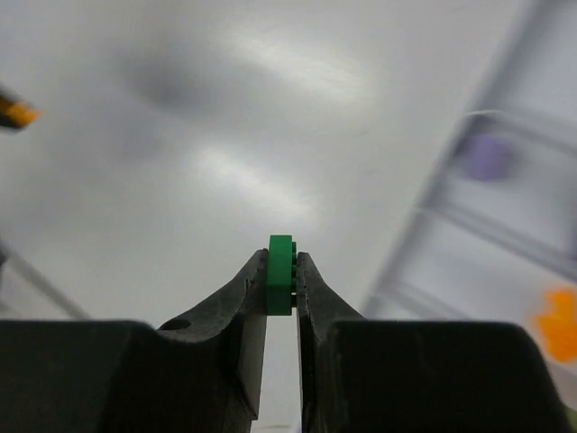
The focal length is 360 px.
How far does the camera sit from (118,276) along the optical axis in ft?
1.48

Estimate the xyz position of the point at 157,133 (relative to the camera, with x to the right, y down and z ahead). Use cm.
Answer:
(-15.3, -9.0, 38.9)

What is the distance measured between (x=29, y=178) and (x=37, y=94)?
11.6cm

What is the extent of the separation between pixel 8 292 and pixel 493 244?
2.205ft

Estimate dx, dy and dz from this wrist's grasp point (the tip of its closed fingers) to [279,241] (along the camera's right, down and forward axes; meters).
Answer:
(-0.002, -0.008, -0.003)

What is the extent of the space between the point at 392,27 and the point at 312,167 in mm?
132

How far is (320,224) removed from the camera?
0.34 metres

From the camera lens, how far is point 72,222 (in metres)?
0.47

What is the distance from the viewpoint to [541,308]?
0.28m

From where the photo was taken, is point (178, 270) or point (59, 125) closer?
point (178, 270)

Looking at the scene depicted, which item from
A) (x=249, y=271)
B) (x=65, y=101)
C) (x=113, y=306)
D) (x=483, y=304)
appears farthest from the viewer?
(x=113, y=306)

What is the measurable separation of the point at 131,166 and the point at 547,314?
17.10 inches

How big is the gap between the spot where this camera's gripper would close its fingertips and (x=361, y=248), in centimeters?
18.9

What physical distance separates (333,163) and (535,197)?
16.1 cm

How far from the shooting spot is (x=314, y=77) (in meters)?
0.31

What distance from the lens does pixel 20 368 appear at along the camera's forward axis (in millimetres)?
32

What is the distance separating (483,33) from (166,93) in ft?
0.99

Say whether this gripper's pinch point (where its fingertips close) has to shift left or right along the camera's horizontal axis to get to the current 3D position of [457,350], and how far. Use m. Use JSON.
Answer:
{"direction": "right", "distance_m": 0.020}

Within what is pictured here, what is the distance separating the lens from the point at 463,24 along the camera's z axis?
0.27m

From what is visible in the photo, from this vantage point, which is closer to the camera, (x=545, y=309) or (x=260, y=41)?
(x=545, y=309)

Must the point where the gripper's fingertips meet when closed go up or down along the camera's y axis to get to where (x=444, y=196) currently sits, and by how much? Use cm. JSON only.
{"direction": "up", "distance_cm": 3.4}

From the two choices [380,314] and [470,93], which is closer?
[470,93]

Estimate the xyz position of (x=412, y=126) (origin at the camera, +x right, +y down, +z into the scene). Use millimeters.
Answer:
(96, -73, 291)

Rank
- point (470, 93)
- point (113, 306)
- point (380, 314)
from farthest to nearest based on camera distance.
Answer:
point (113, 306) > point (380, 314) > point (470, 93)

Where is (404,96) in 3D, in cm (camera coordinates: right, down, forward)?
(8.9, -9.7, 28.9)

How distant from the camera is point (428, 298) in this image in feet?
1.01

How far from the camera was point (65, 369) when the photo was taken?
3.2 centimetres
